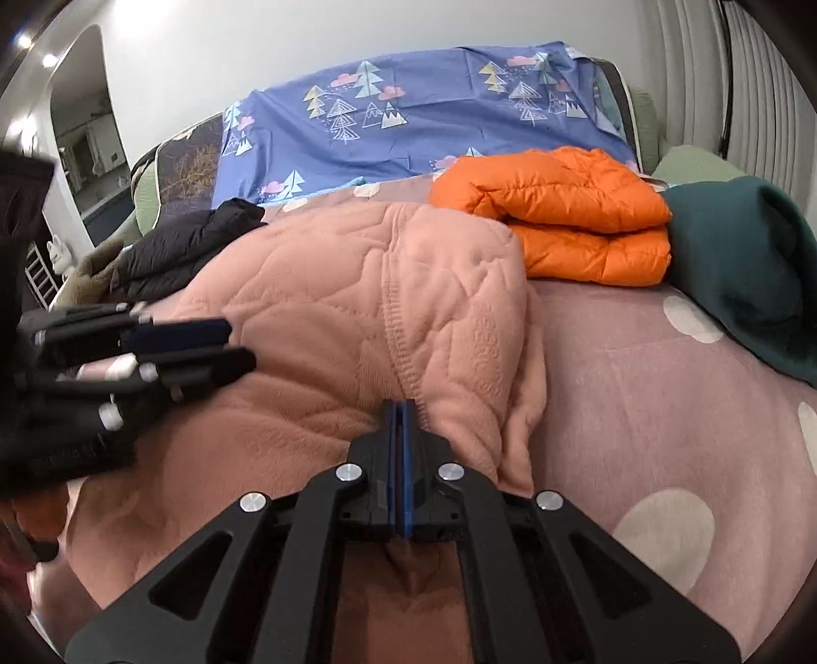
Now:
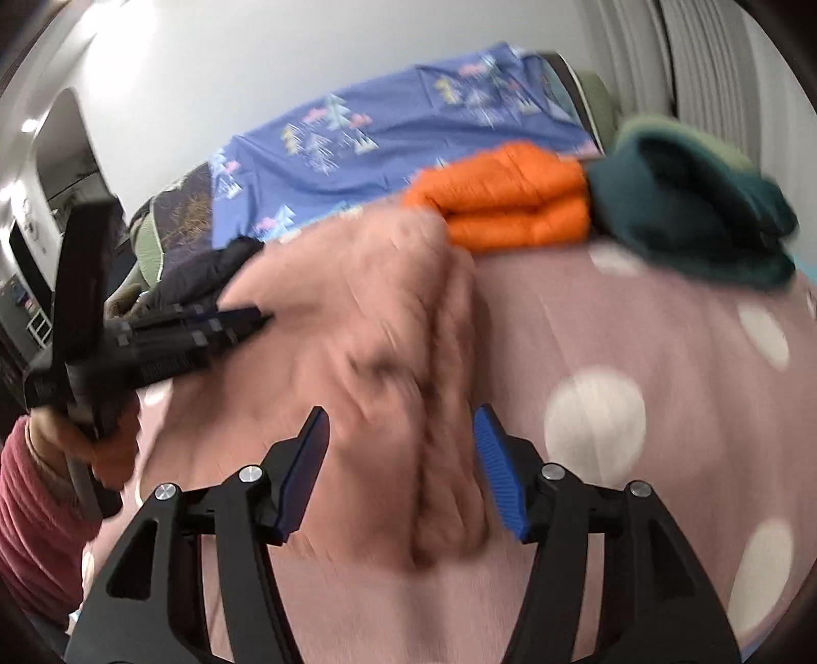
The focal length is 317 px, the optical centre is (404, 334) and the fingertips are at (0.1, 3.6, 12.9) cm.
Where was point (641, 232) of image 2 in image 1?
[731, 297]
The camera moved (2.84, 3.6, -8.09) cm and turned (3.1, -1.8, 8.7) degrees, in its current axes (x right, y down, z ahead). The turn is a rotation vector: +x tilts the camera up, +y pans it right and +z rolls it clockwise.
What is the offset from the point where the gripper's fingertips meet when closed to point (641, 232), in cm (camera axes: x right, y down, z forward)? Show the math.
In image 1: (731, 297)
Lens distortion: too large to triangulate
Depth ~ 21.6 cm
Right of the camera ~ 21.4 cm
Down from the camera ~ -9.2 cm
Offset = (right, down, depth) - fingertips = (21.4, -9.2, 21.6) - (0.1, 3.6, 12.9) = (21.3, -12.8, 8.7) cm
If I closed now, would that point be between the fingertips? no
